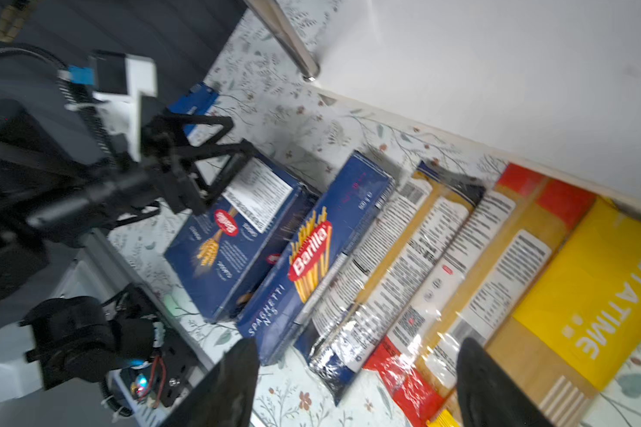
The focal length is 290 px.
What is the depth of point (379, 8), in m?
0.420
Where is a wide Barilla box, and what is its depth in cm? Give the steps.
Location: (342, 215)
Endpoints: (289, 243), (334, 273)
Size in pixels = √((334 − 289)² + (273 − 243)²) = 54 px
Physical size ≈ 7.2 cm
Depth = focal length × physical size ÷ size in pixels = 290 × 7.2 ÷ 54 = 38.7 cm
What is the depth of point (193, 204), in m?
0.295
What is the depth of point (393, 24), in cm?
39.9
